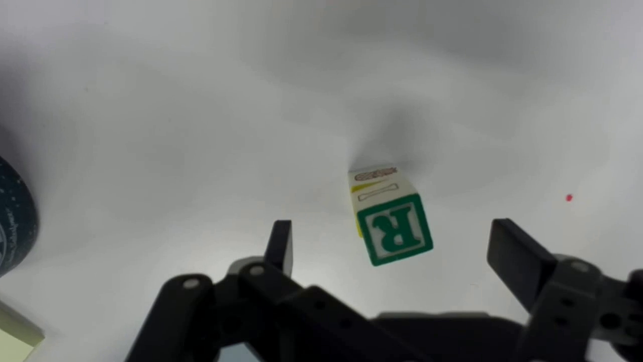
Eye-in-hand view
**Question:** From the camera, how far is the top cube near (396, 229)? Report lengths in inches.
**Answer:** About 6.5 inches

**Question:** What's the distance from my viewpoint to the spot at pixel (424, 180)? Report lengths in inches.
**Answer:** About 8.9 inches

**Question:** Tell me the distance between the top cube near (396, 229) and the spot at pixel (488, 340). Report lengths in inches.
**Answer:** About 3.1 inches

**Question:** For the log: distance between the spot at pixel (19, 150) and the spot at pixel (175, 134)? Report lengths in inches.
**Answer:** About 3.8 inches

